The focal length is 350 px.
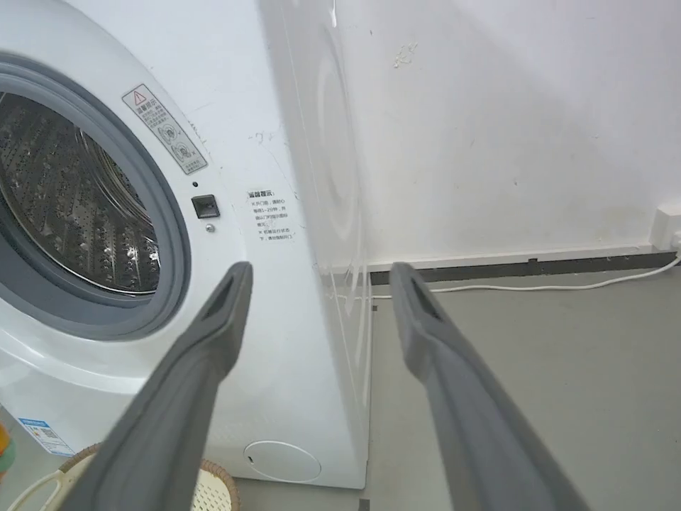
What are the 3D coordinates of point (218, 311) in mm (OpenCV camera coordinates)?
(-32, 15, 89)

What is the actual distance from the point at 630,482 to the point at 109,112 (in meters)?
0.775

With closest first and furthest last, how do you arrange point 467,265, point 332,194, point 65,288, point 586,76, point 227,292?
point 227,292 < point 332,194 < point 65,288 < point 586,76 < point 467,265

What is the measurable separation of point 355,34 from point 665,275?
0.860 metres

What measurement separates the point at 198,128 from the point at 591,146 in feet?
2.572

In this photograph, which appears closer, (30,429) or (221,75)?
(221,75)

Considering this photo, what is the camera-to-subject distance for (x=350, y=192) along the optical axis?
2.012 feet

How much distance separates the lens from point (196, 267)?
352mm

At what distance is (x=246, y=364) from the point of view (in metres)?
0.387

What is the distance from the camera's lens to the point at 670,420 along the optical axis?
0.555 metres

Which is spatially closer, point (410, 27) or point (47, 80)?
point (47, 80)

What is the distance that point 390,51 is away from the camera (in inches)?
26.88

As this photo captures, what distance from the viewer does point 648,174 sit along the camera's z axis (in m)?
0.746

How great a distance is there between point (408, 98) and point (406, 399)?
0.595 metres

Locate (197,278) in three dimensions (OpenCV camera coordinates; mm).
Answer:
(-153, 25, 360)

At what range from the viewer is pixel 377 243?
2.947ft

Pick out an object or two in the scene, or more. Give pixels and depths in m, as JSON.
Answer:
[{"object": "washing machine", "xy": [257, 128], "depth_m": 0.253}]

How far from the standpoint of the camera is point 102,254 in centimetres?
51.5
